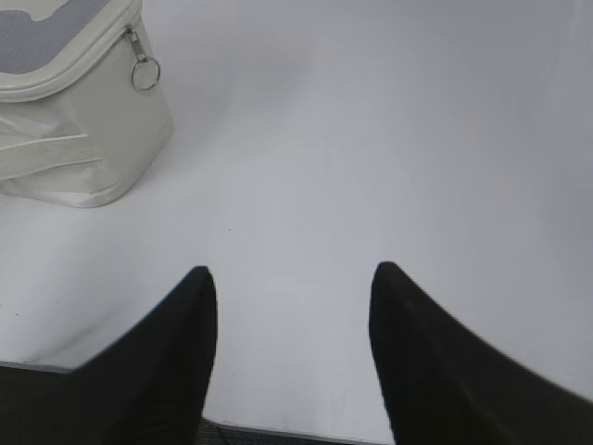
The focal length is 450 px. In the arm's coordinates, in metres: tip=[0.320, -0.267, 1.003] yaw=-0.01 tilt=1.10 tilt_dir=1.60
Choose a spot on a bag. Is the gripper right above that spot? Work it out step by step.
Bag: at (84, 148)
Where the gripper would land: below the picture
Offset right in the picture ≈ -0.167 m
Offset up in the picture ≈ 0.200 m
Picture right, in the arm's axes = (cos(yaw), sin(yaw)) = (cos(-0.01), sin(-0.01)) = (1.000, -0.010)
Picture up, in the arm's axes = (-sin(yaw), cos(yaw)) = (0.010, 1.000)
Move = offset right · picture right + offset up · picture up = -0.167 · (1.000, -0.010) + 0.200 · (0.010, 1.000) = (-0.165, 0.202) m
Goal = tip + move = (0.320, -0.267) + (-0.165, 0.202) = (0.155, -0.065) m
Length of the move = √((-0.165)² + 0.202²) = 0.261 m
Lined up (within 0.02 m)? 0.261 ≥ 0.02, so no
